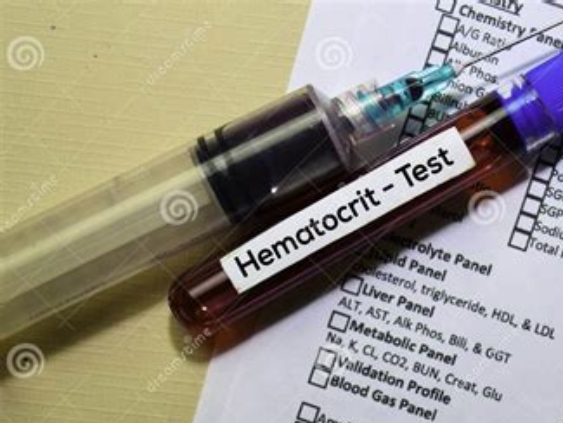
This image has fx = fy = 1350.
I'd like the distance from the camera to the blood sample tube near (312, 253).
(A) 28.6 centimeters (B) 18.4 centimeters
A
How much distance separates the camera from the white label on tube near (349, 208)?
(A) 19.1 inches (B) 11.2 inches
B
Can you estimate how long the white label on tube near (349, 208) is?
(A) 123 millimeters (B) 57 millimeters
B
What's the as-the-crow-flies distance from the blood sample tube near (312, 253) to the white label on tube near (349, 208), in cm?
1.2 centimeters
